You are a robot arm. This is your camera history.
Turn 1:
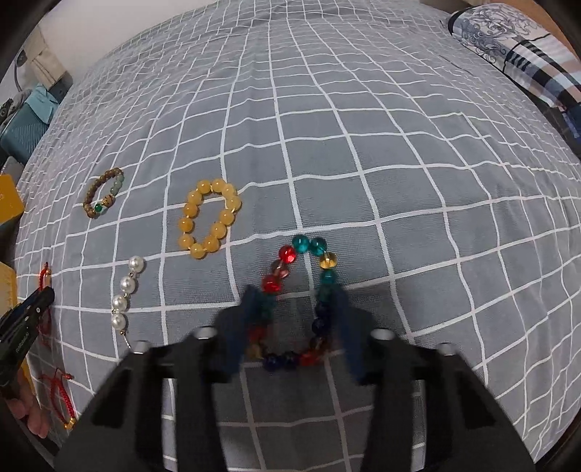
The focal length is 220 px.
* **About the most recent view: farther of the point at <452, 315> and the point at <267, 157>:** the point at <267, 157>
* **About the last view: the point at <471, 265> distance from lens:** 0.113 m
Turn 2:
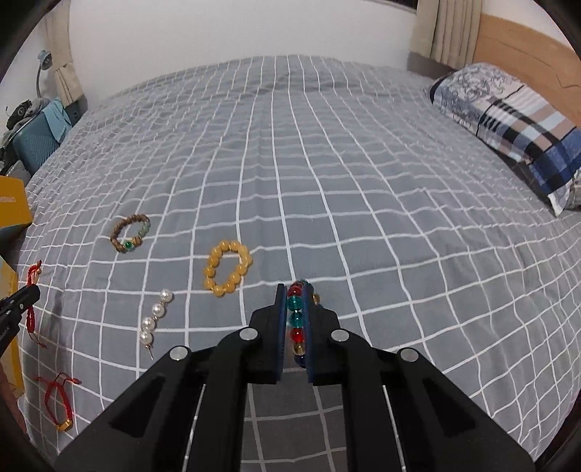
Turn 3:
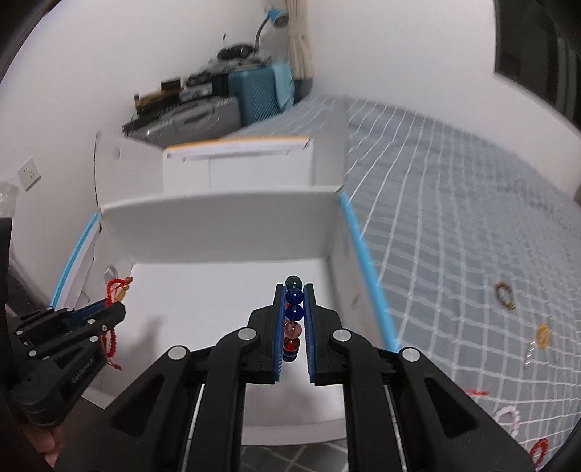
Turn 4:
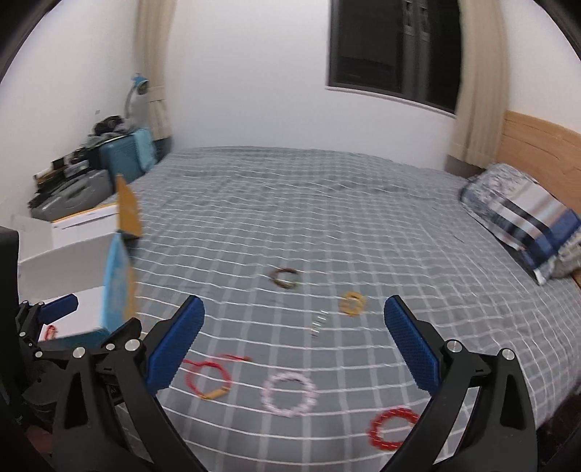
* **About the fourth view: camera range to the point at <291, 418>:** 0.214 m
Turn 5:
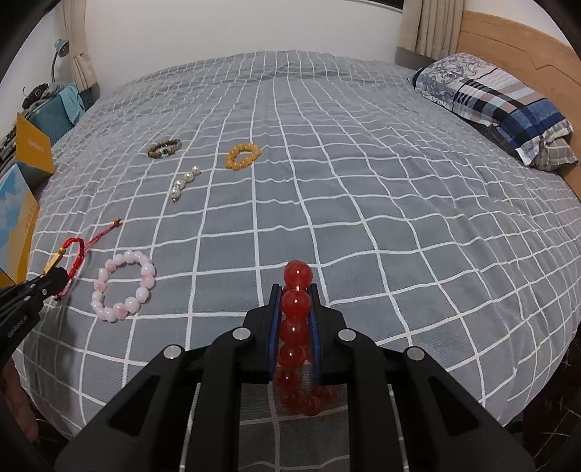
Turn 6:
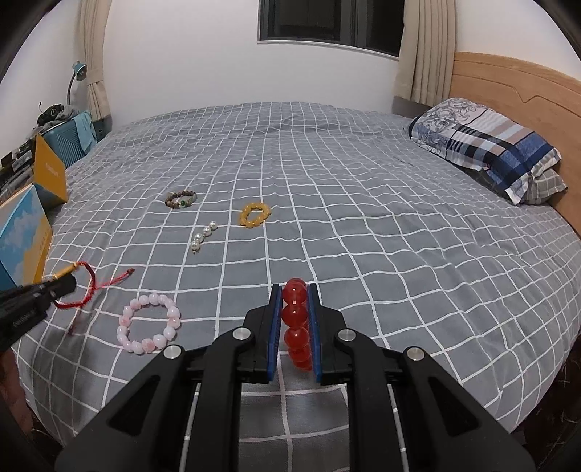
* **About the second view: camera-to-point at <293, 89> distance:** 0.597 m
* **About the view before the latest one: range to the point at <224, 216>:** 0.198 m
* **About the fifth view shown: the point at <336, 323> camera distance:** 0.089 m
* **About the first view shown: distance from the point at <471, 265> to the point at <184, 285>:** 0.183 m
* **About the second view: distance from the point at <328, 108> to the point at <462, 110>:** 0.460 m
